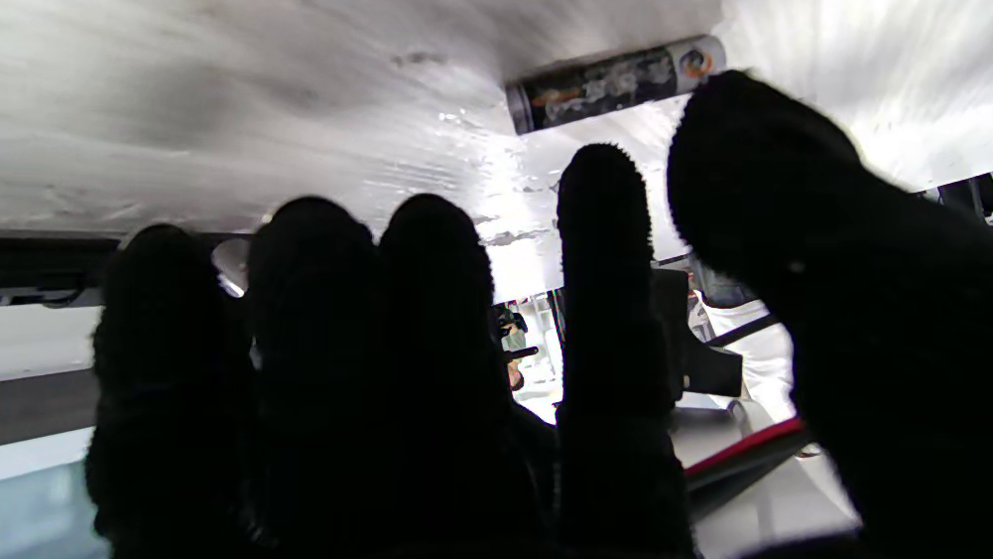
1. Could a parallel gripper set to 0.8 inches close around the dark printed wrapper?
Yep.
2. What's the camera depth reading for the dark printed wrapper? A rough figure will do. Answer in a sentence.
That's 4 inches.
